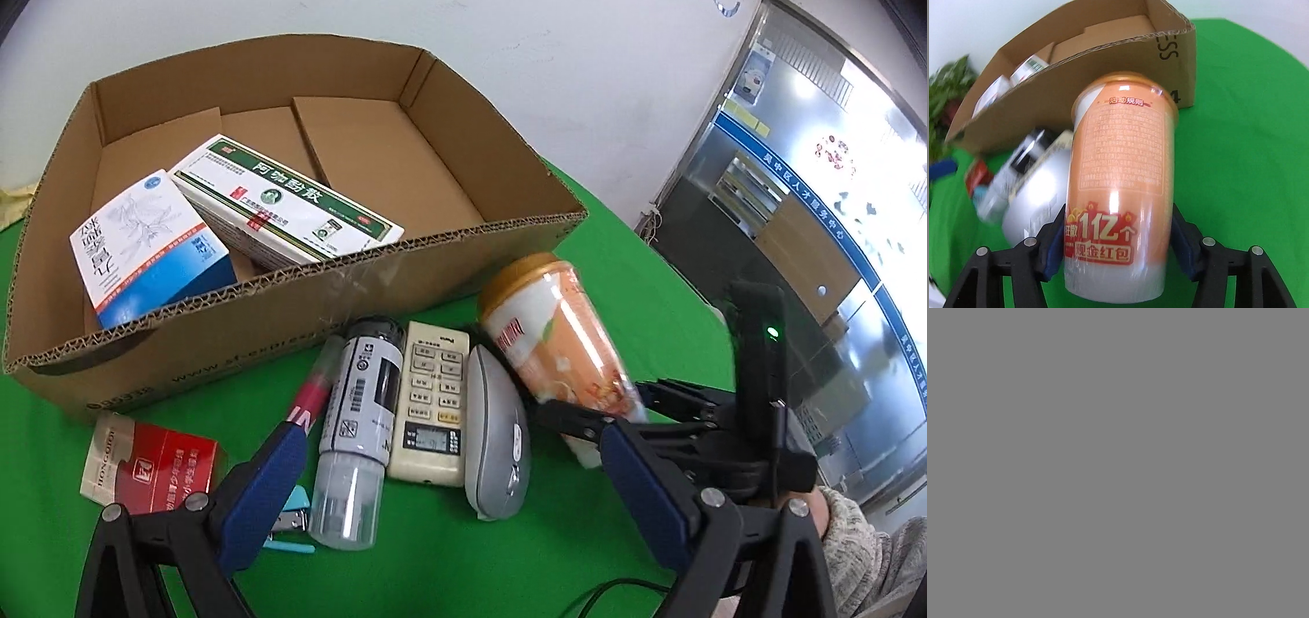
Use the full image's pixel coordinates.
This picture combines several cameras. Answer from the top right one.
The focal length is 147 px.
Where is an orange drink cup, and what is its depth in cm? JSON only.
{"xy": [1121, 154], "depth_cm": 6.8}
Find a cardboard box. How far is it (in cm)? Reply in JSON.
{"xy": [1095, 71], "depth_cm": 10.7}
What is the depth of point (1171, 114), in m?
0.091
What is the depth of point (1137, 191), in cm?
6.4
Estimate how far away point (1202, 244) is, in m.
0.057
